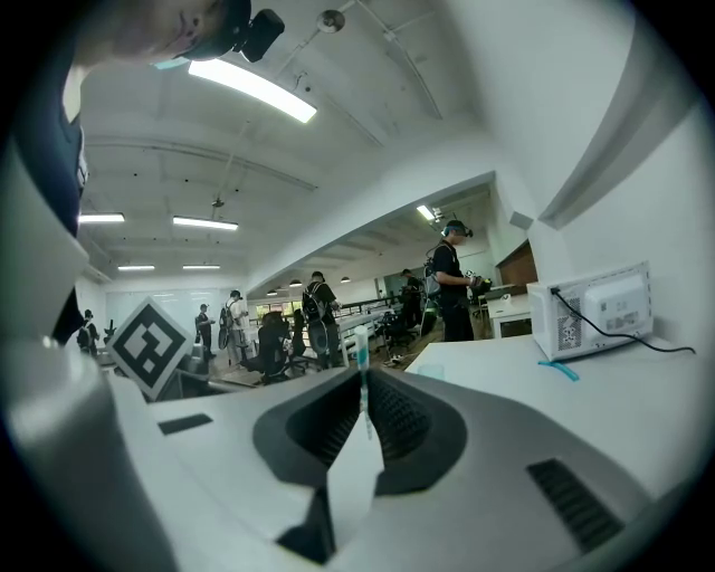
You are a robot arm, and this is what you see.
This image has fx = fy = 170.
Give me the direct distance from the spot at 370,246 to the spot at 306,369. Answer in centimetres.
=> 368.8 centimetres
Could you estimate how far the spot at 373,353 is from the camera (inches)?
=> 122.9 inches
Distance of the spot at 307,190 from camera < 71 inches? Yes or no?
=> No
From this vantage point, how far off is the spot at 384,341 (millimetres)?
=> 3314 millimetres
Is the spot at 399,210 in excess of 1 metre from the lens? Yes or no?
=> Yes
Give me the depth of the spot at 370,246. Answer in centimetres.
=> 496.8 centimetres
